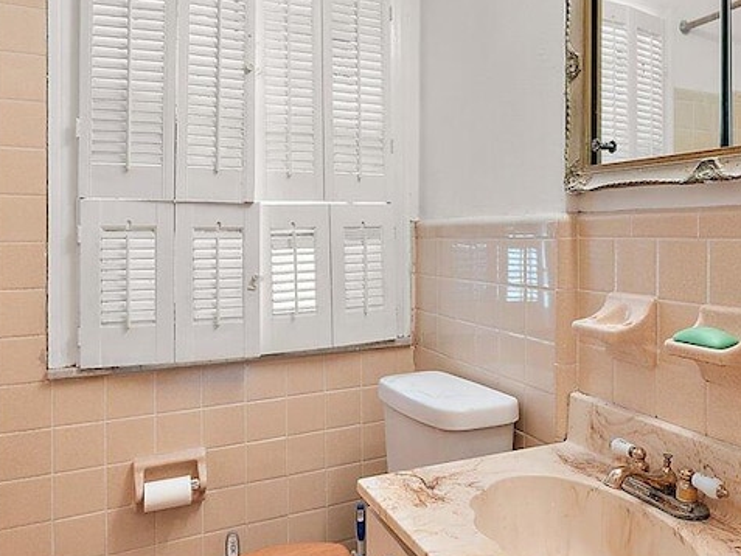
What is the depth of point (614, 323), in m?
1.216
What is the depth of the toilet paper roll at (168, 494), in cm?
159.3
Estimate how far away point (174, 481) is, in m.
1.640
